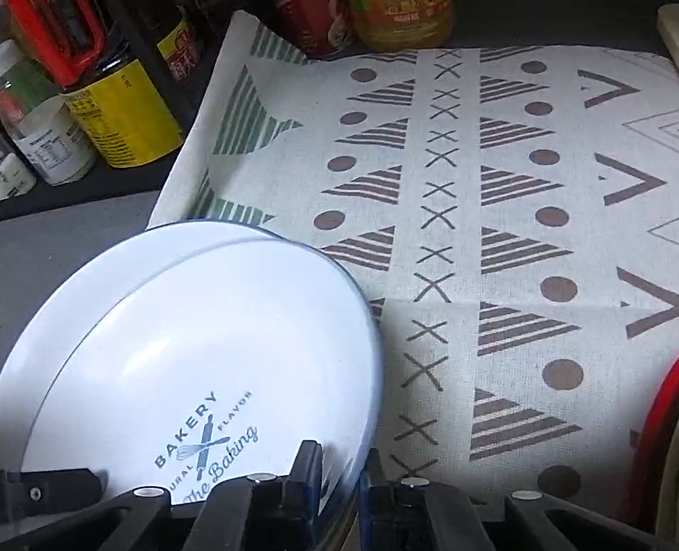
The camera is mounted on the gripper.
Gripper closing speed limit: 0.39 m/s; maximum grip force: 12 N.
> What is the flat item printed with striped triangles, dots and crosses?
It is a patterned cream cloth.
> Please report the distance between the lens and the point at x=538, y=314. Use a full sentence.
The picture puts the point at x=538, y=314 at a depth of 23.3 centimetres.
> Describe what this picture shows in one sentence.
A black gripper is at white, blue-rimmed dishes, with a printed cloth spread on the surface and jars and bottles toward the back.
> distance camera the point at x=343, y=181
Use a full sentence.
The point at x=343, y=181 lies at roughly 31.8 centimetres from the camera.
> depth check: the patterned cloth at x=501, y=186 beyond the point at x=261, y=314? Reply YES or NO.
YES
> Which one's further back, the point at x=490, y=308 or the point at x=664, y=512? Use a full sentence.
Of the point at x=490, y=308 and the point at x=664, y=512, the more remote from the camera is the point at x=490, y=308.
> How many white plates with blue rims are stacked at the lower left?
Two plates.
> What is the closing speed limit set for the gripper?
The gripper's closing speed limit is 0.39 m/s.
